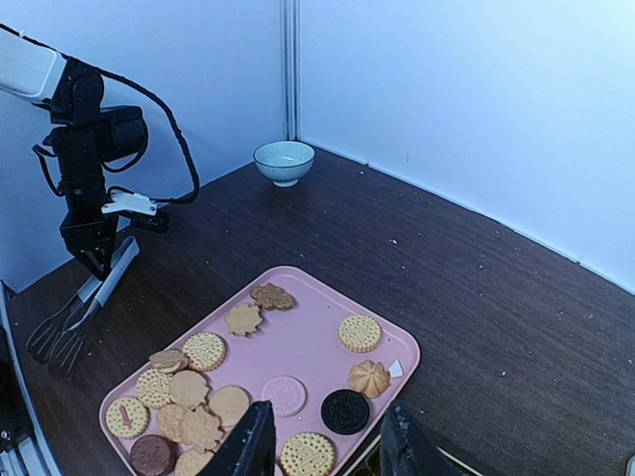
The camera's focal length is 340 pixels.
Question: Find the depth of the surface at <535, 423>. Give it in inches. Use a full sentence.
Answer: The distance from the camera to the surface at <535, 423> is 11in.

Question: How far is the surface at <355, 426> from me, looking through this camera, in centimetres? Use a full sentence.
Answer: From where the picture was taken, the surface at <355, 426> is about 27cm away.

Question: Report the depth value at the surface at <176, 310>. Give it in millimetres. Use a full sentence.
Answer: Seen from the camera, the surface at <176, 310> lies at a depth of 390mm.

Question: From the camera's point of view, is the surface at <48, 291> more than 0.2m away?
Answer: yes

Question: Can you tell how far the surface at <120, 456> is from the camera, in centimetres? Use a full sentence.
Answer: The camera sees the surface at <120, 456> at a depth of 23cm.

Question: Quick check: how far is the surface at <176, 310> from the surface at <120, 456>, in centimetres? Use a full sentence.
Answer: From the surface at <176, 310> to the surface at <120, 456> it is 20cm.

